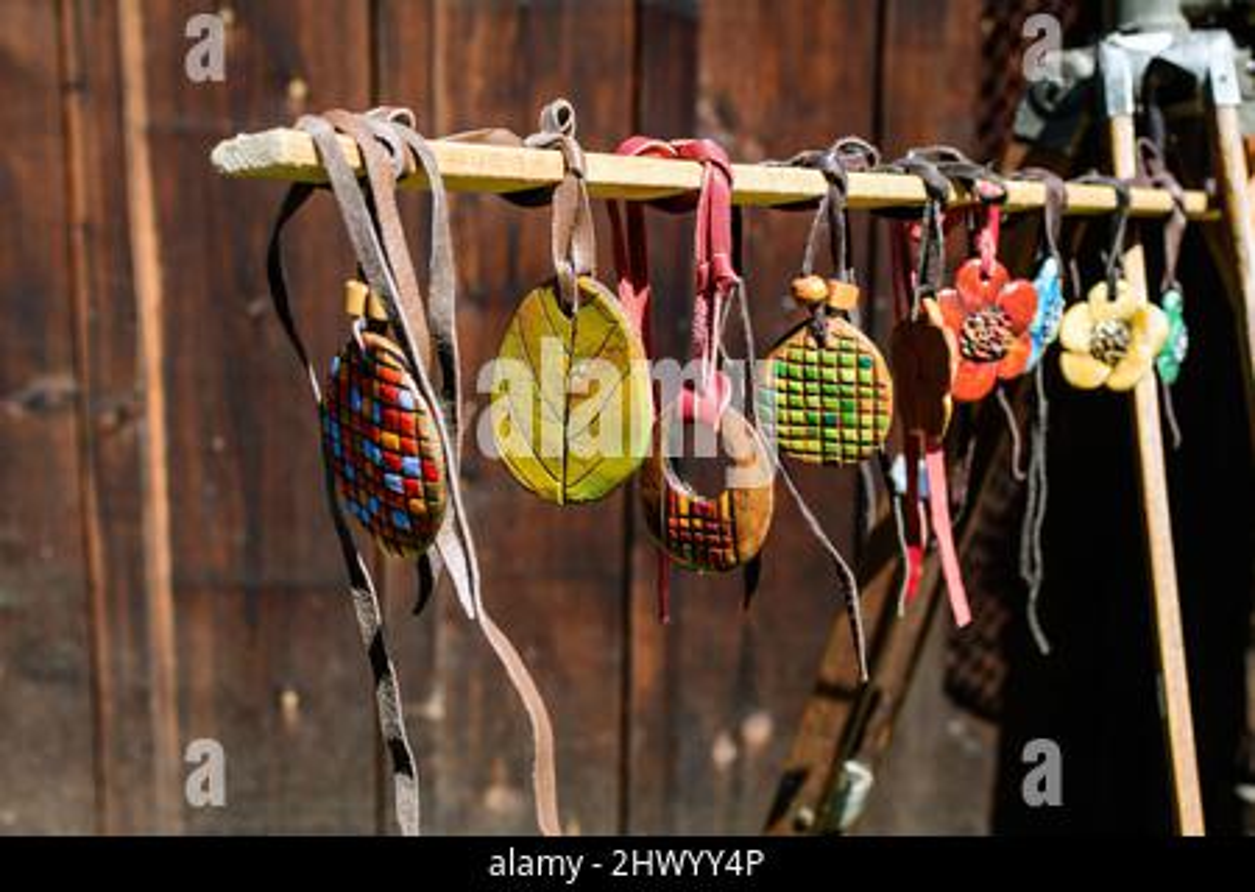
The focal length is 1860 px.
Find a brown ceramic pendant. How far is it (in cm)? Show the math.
Location: (718, 514)
Endpoints: (704, 570), (726, 411)
Apparent span = sqrt((726 - 704)^2 + (570 - 411)^2) = 161 px
Actual span: about 4.2 cm
Depth = focal length * actual span / apparent span = 1860 * 4.2 / 161 = 48.5 cm
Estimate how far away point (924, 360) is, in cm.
54.2
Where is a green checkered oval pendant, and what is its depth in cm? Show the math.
Location: (826, 394)
Endpoints: (807, 321), (843, 464)
Apparent span = sqrt((843 - 807)^2 + (464 - 321)^2) = 147 px
Actual span: about 4.0 cm
Depth = focal length * actual span / apparent span = 1860 * 4.0 / 147 = 50.6 cm
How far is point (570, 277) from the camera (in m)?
0.457
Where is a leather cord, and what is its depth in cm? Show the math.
Location: (439, 316)
Endpoints: (361, 121), (545, 829)
Apparent span = sqrt((545 - 361)^2 + (829 - 121)^2) = 732 px
Actual span: about 17.1 cm
Depth = focal length * actual span / apparent span = 1860 * 17.1 / 732 = 43.5 cm
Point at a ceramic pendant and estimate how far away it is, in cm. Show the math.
Location: (573, 394)
Endpoints: (573, 500), (581, 277)
Apparent span = sqrt((581 - 573)^2 + (500 - 277)^2) = 223 px
Actual span: about 5.6 cm
Depth = focal length * actual span / apparent span = 1860 * 5.6 / 223 = 46.7 cm
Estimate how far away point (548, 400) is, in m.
0.468
